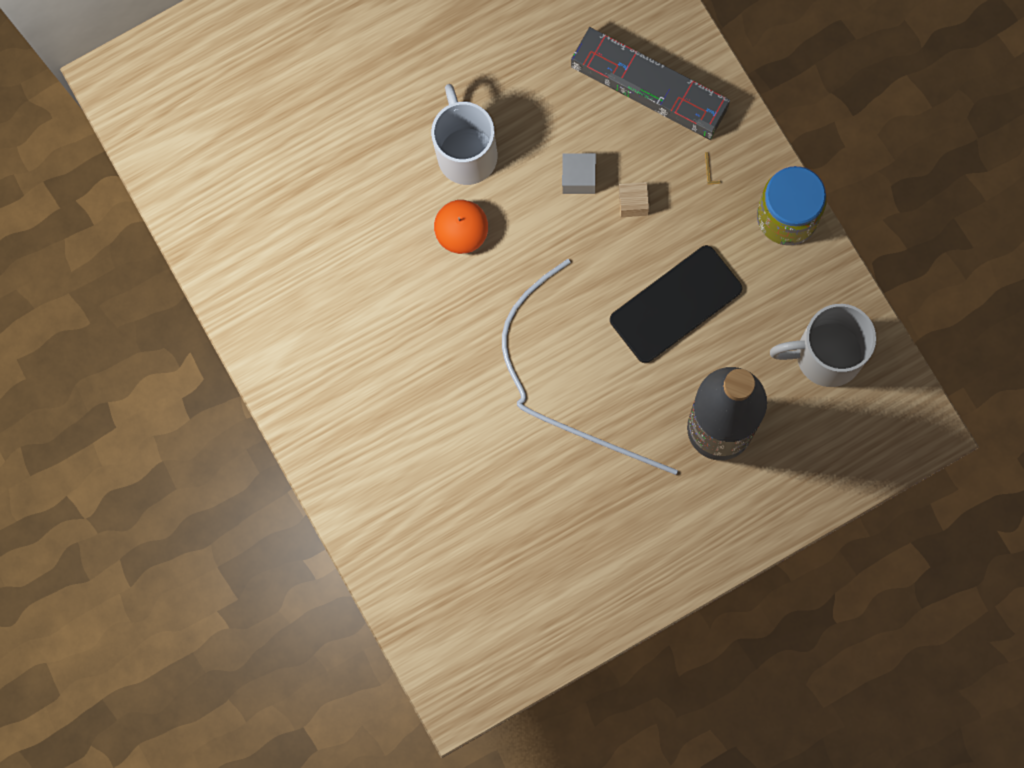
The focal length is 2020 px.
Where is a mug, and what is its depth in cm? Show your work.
Position in the image: (832, 345)
Opposite edges: (802, 371), (868, 318)
Span in pixels = sqrt((868 - 802)^2 + (371 - 318)^2) = 85 px
Physical span: about 9.7 cm
Depth = focal length * physical span / span in pixels = 2020 * 9.7 / 85 = 230.5 cm
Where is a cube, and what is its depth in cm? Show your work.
Position in the image: (578, 173)
Opposite edges: (578, 154), (578, 193)
Span in pixels = 193 - 154 = 39 px
Physical span: about 4.5 cm
Depth = focal length * physical span / span in pixels = 2020 * 4.5 / 39 = 233.1 cm
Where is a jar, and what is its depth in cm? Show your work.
Position in the image: (791, 205)
Opposite edges: (762, 196), (821, 215)
Span in pixels = sqrt((821 - 762)^2 + (215 - 196)^2) = 62 px
Physical span: about 7.0 cm
Depth = focal length * physical span / span in pixels = 2020 * 7.0 / 62 = 228.1 cm
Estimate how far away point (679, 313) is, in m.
2.35
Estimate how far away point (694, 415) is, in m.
2.19
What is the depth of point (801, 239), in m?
2.34
